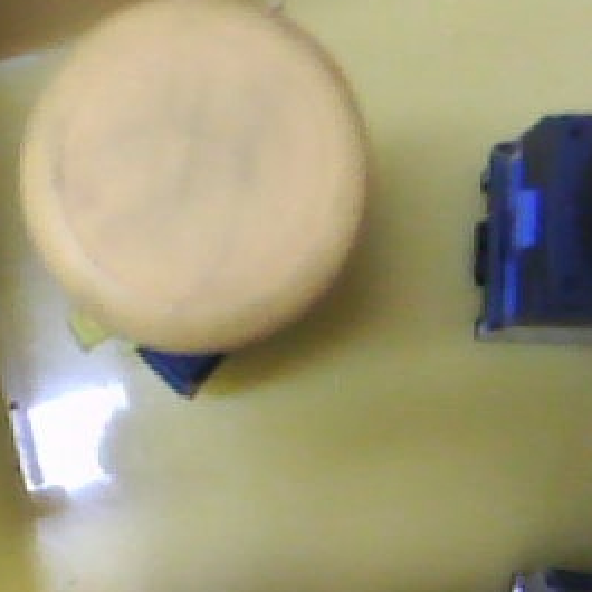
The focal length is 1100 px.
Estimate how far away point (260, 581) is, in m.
0.195
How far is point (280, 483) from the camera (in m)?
0.194
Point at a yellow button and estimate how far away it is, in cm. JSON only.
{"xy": [191, 157], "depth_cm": 11.8}
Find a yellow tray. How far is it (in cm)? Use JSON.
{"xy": [345, 499], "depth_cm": 19.4}
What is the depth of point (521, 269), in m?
0.164
